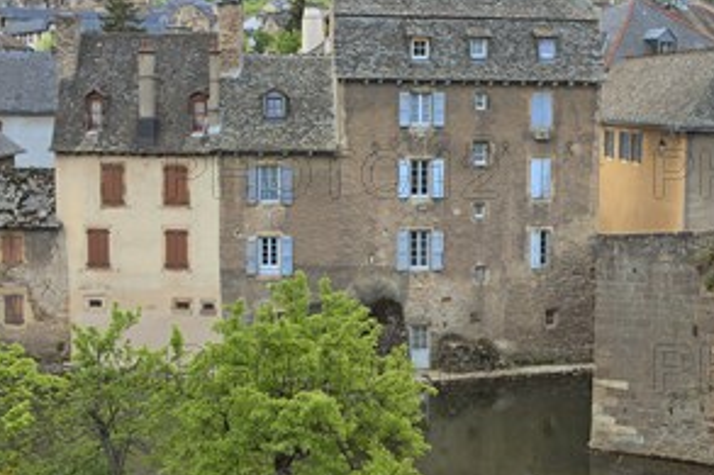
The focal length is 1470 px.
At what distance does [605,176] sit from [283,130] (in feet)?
39.0

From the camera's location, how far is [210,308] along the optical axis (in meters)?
43.8

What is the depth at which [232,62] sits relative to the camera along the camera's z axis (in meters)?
43.9

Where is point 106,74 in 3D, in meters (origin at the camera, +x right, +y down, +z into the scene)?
(-7.50, -4.88, 44.34)

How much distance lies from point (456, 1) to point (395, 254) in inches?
308

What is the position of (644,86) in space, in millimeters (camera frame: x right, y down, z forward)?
(9318, -4896, 47486)

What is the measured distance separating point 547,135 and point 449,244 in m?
4.41

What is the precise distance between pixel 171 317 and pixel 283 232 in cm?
419

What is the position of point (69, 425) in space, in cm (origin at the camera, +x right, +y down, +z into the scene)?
(-484, 316, 2497)

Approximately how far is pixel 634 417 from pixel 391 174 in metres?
11.5

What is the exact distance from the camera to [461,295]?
44.7 m

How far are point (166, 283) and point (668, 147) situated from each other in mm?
15506

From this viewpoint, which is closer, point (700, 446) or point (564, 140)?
point (700, 446)

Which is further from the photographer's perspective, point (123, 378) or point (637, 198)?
point (637, 198)

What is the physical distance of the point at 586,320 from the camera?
4538cm

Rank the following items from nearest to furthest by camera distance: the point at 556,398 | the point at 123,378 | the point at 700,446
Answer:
the point at 123,378, the point at 700,446, the point at 556,398

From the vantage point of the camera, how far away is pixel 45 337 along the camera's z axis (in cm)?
4359

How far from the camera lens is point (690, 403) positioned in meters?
35.2

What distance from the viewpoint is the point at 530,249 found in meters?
44.8

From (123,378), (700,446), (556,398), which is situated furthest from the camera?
(556,398)

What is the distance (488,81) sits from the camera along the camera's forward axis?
43346 mm

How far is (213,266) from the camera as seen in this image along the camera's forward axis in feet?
143

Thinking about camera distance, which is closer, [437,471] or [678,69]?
[437,471]
